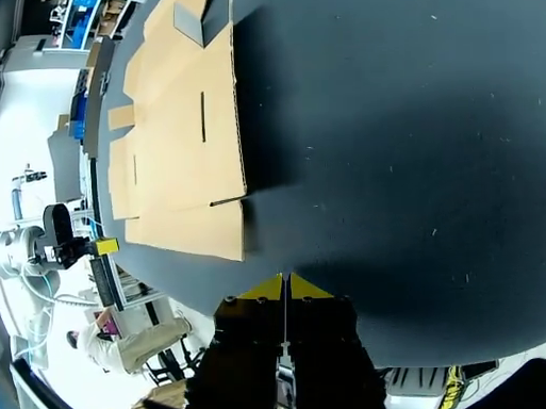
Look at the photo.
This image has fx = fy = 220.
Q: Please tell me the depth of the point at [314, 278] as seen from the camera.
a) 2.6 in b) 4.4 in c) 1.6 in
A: b
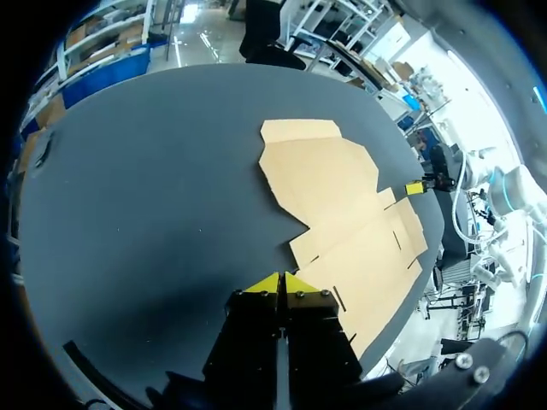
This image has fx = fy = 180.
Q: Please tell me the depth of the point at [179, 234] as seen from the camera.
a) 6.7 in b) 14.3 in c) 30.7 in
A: a
